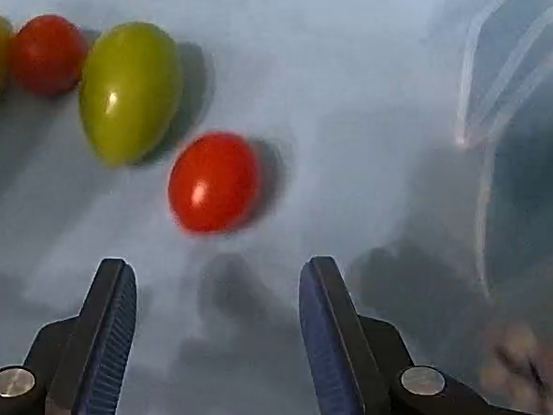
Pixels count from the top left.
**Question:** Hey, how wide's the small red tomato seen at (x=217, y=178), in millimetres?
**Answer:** 25 millimetres

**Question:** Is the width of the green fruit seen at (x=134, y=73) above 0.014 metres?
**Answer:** Yes

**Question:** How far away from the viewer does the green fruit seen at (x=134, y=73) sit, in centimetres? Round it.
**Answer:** 17 centimetres

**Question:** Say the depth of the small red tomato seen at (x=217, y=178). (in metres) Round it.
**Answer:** 0.15 metres

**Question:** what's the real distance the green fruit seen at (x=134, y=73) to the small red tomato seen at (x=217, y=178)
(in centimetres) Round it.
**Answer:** 4 centimetres

